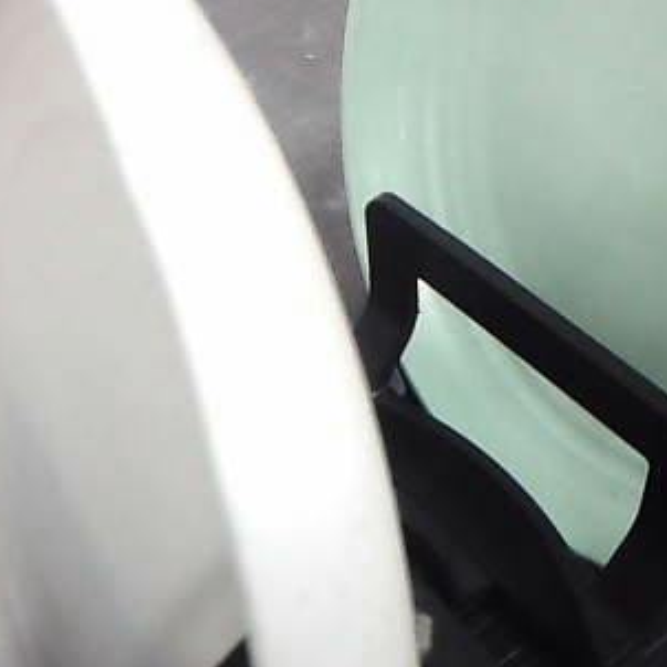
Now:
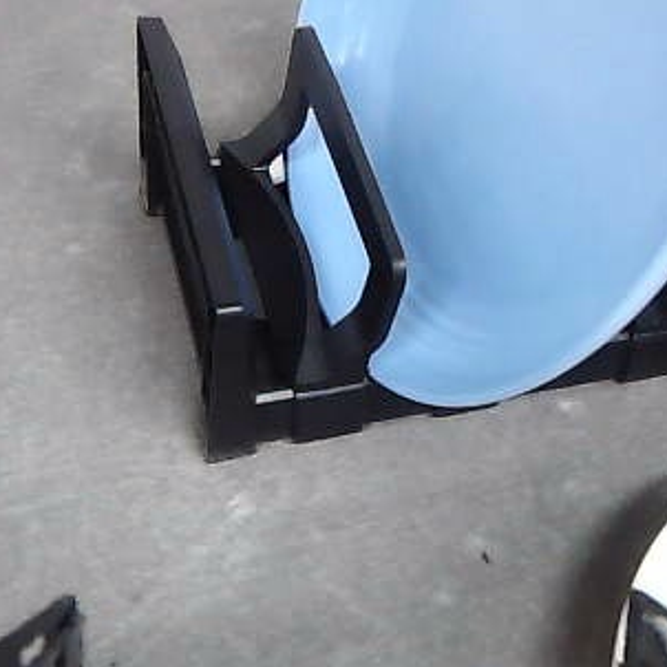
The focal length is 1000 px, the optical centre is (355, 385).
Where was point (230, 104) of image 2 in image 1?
out of view
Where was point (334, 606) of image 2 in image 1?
out of view
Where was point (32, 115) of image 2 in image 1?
out of view
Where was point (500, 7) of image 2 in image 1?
out of view
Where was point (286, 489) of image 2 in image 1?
out of view
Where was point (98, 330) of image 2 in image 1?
out of view
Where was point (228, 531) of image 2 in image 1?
out of view
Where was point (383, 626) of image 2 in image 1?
out of view
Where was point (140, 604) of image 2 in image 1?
out of view
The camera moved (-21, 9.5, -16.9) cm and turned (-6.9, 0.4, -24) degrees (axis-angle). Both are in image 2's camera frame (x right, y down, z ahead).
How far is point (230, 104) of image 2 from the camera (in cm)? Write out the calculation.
Match in image 1: out of view, so can't triangulate
Estimated depth ≈ 42.0 cm
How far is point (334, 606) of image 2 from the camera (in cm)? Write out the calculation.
Match in image 1: out of view, so can't triangulate
Estimated depth ≈ 30.8 cm
